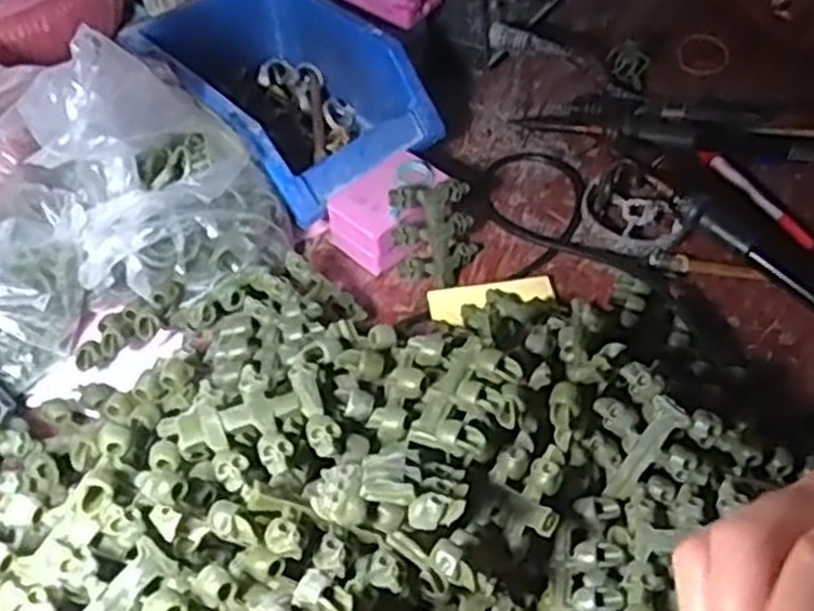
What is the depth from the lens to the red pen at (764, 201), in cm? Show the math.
Edge pixels: (700, 151), (813, 247)
Actual span across the view ≈ 10.1 cm
Span in the image = √((813 - 700)² + (247 - 151)²) = 148 px
Focal length ≈ 840 px
Depth = focal length · actual span / span in the image = 840 · 10.1 / 148 = 57.3 cm
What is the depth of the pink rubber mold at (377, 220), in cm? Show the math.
Edge pixels: (414, 154), (348, 257)
Actual span across the view ≈ 7.7 cm
Span in the image = √((414 - 348)² + (257 - 154)²) = 122 px
Depth = focal length · actual span / span in the image = 840 · 7.7 / 122 = 53.0 cm
